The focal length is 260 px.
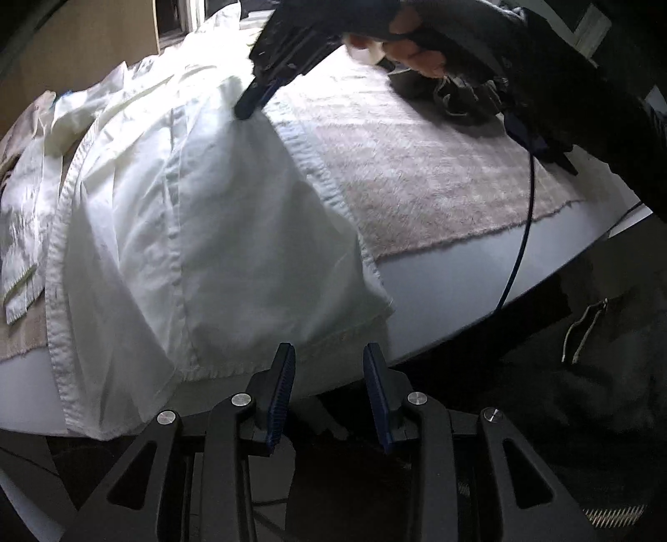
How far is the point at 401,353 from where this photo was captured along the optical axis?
140mm

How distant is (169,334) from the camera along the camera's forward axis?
0.121 metres

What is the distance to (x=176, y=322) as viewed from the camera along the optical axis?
125mm

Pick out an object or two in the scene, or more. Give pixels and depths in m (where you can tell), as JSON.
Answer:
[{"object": "white table", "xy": [458, 292], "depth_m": 0.157}, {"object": "beige checked blanket", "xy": [438, 175], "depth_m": 0.189}, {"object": "white shirt", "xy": [217, 233], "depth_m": 0.146}, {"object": "blue cable", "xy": [525, 237]}]

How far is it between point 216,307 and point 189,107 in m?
0.207

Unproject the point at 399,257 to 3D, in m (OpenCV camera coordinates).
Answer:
(0.043, -0.013, 0.159)

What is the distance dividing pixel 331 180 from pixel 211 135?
10.7 cm

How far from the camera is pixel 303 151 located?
17.8 centimetres

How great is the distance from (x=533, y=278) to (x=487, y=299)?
0.069 meters

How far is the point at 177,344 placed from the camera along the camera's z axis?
121mm

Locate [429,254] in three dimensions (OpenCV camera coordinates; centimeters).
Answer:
(6.5, -1.5, 16.3)

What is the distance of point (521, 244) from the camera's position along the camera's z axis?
184mm

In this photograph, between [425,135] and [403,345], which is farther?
[425,135]

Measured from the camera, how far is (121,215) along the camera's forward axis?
0.139 m

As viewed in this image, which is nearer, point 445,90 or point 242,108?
point 242,108

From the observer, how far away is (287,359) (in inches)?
3.81

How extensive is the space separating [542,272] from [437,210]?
0.412 ft

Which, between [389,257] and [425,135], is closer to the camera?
[389,257]
